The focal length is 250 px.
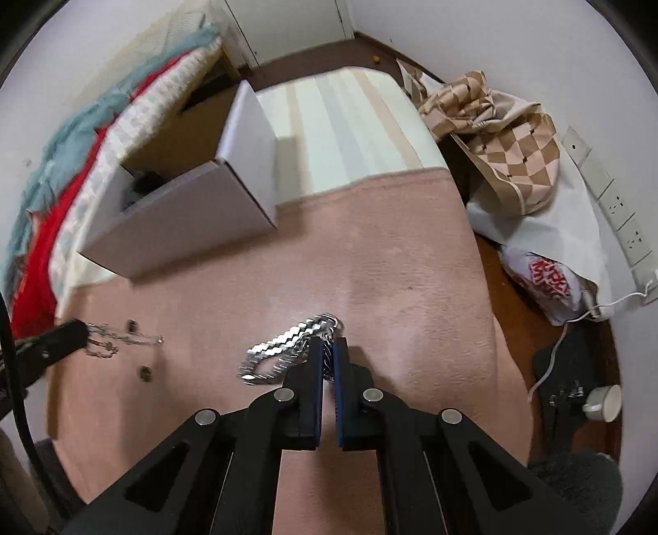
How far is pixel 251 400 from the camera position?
0.441 ft

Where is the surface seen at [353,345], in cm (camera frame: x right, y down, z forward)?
(1.4, 3.6, 13.4)

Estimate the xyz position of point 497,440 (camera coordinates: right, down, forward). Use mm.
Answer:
(99, 93, 100)

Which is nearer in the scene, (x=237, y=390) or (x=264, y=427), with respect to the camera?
(x=264, y=427)

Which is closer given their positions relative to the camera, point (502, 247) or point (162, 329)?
point (162, 329)

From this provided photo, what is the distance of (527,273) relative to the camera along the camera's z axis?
40.5 cm

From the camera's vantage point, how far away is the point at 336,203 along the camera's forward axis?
0.17 metres

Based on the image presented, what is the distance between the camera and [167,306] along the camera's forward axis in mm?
178

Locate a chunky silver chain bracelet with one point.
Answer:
(284, 345)

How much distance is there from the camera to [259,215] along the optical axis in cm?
15.9

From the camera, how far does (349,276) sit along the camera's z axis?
149mm

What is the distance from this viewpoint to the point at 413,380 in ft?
0.39

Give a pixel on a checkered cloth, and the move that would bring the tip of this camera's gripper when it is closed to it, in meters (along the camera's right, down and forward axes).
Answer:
[498,136], offset (0.410, -0.382, 0.304)

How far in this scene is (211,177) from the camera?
0.397ft

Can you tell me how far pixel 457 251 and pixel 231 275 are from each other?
0.15 meters

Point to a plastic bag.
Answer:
(547, 284)

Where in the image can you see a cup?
(603, 403)

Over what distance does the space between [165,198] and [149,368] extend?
135mm

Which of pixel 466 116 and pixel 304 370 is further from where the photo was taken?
pixel 466 116

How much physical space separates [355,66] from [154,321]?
1.65 meters

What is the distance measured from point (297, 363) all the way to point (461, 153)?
57.7 cm
